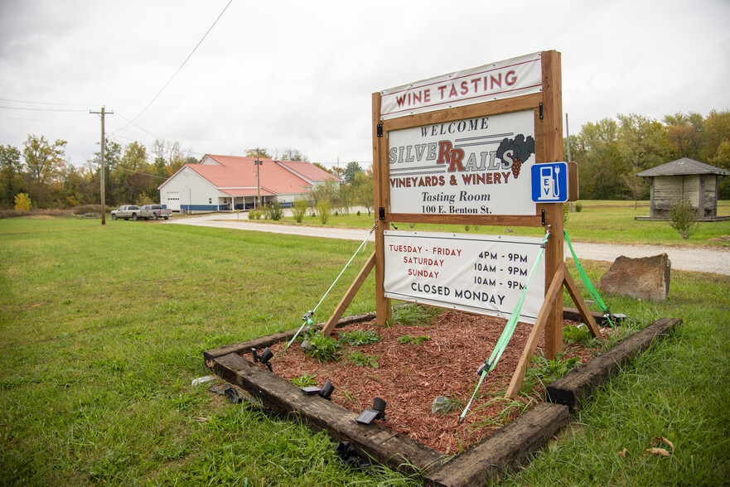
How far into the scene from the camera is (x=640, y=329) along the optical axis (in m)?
4.30

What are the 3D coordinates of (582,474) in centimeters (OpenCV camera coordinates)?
(106, 113, 223)

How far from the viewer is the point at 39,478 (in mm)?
2598

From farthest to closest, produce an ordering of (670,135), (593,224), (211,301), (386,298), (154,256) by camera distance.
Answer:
(670,135) → (593,224) → (154,256) → (211,301) → (386,298)

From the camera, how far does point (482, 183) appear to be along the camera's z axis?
13.5ft

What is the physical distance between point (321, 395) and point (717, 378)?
2672mm

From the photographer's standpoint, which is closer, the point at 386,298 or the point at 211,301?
the point at 386,298

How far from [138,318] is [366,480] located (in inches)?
192

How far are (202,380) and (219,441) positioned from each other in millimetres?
1087

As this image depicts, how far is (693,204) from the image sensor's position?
69.3ft

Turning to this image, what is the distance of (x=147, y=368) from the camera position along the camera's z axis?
163 inches

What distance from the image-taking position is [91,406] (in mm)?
3482

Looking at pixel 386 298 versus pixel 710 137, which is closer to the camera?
pixel 386 298

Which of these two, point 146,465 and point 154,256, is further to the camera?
point 154,256

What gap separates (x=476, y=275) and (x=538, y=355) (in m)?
0.86

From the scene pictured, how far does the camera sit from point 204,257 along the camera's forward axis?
12.4 metres

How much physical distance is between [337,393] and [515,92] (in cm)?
281

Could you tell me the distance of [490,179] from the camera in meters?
4.06

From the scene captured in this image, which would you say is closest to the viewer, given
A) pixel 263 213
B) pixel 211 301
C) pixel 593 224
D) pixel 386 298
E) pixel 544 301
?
pixel 544 301

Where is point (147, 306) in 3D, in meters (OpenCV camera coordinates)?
(-3.26, 0.94, 6.91)

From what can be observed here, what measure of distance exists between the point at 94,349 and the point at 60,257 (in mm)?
10488

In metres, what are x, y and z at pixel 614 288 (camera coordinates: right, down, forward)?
(3.37, 0.61, 6.21)

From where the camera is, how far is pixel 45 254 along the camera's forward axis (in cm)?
1451
